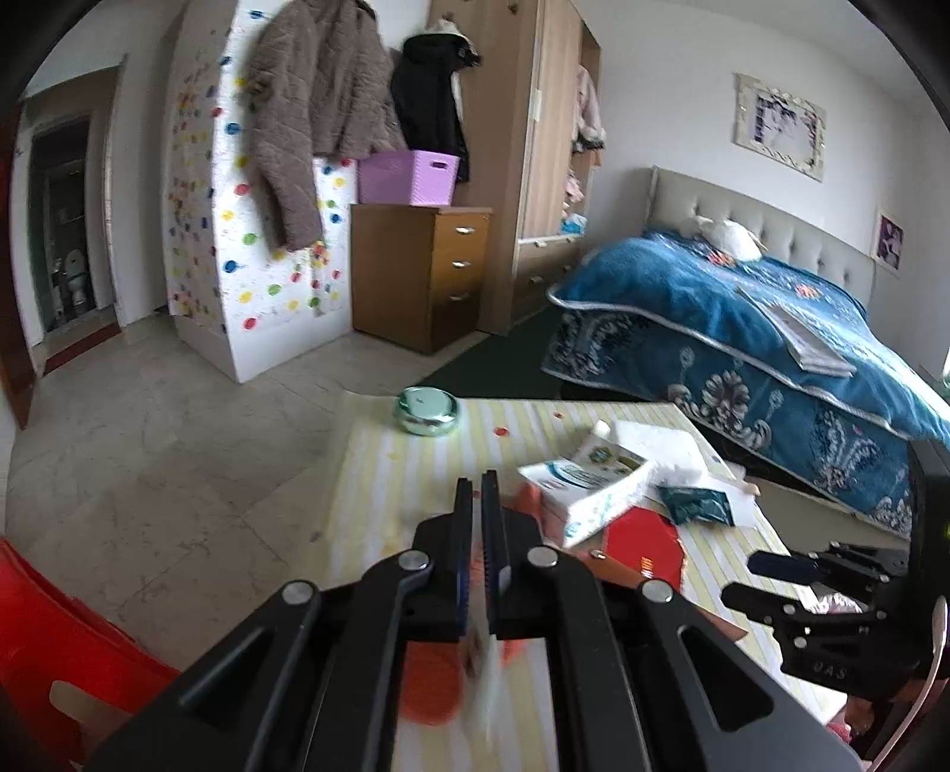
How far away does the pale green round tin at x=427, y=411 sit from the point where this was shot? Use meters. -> Approx. 0.372 m
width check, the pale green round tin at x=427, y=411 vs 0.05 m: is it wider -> Yep
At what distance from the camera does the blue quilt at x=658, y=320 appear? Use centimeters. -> Approx. 50.1 cm
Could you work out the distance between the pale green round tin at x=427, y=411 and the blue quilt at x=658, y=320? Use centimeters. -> Approx. 37.9 cm
